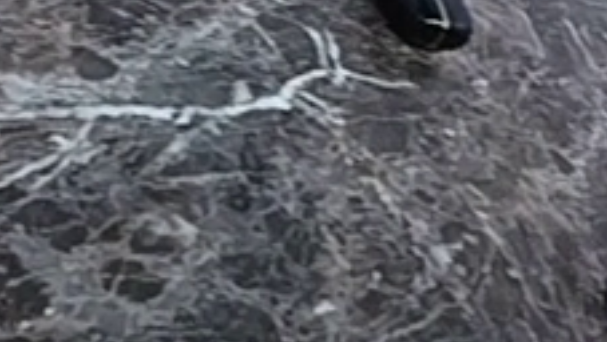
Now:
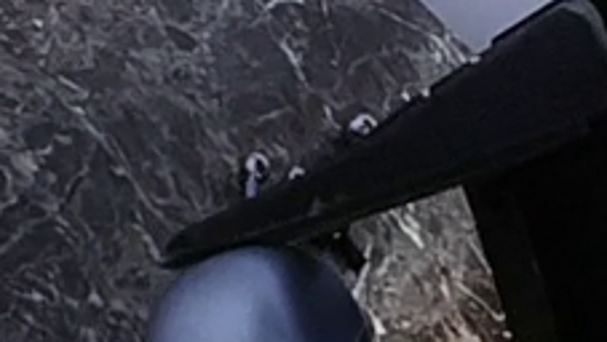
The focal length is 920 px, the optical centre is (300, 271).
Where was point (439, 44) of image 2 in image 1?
out of view
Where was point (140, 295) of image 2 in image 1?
out of view
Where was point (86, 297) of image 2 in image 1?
out of view
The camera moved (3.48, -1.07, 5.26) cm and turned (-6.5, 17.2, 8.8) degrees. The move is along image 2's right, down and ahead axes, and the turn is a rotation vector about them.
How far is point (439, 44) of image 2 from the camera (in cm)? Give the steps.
Same point in image 1: out of view, so can't triangulate
Depth ≈ 62.2 cm
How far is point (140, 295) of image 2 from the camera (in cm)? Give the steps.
Same point in image 1: out of view, so can't triangulate
Depth ≈ 29.2 cm
